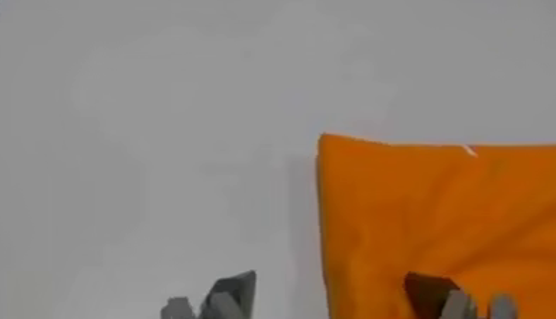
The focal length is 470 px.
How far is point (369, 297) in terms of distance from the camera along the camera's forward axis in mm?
222

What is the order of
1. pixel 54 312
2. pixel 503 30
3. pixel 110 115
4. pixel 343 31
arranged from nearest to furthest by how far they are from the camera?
pixel 54 312 → pixel 110 115 → pixel 343 31 → pixel 503 30

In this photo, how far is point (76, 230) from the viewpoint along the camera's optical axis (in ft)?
0.779

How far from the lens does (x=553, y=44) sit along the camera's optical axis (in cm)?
42.9

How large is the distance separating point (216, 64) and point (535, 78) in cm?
26.9

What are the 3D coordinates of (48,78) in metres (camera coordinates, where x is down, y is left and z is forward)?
(-0.051, 0.146, 0.307)

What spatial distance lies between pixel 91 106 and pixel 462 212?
0.773 feet

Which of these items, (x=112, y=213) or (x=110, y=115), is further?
(x=110, y=115)

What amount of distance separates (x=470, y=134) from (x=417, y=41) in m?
0.112

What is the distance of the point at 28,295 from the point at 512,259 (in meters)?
0.246

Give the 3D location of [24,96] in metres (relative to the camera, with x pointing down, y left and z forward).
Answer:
(-0.038, 0.154, 0.294)

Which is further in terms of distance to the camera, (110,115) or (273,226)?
(110,115)

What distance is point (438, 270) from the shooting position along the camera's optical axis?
0.241m

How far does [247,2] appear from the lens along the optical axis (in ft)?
1.310

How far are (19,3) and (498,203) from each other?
14.30 inches

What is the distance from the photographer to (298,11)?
1.314 feet

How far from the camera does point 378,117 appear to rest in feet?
1.060

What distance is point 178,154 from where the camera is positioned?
0.913 ft

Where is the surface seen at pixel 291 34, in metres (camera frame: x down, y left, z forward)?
(-0.100, -0.011, 0.376)

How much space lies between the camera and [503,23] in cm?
44.2

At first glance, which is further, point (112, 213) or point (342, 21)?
point (342, 21)

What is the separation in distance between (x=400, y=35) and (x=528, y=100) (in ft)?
0.390

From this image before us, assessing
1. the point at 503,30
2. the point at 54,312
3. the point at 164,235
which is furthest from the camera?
the point at 503,30
